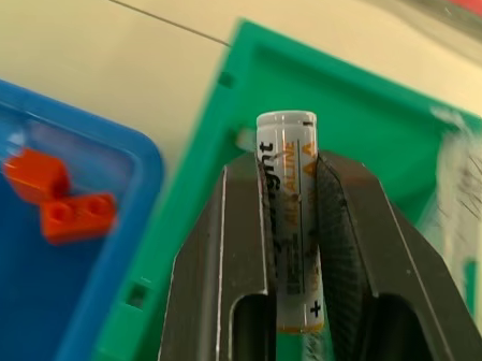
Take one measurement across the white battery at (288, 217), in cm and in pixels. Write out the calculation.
Real size ≈ 4.6 cm
Endpoints: (285, 110), (293, 332)
Apparent size = √((293 − 285)² + (332 − 110)²) = 222 px
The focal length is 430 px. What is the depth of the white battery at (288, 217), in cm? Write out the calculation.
Depth = focal length × real size ÷ apparent size = 430 × 4.6 ÷ 222 = 8.9 cm
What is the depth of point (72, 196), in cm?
19.9
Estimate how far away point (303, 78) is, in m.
0.18
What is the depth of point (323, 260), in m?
0.08
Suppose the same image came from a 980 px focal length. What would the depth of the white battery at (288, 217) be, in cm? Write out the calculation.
Depth = focal length × real size ÷ apparent size = 980 × 4.6 ÷ 222 = 20.3 cm
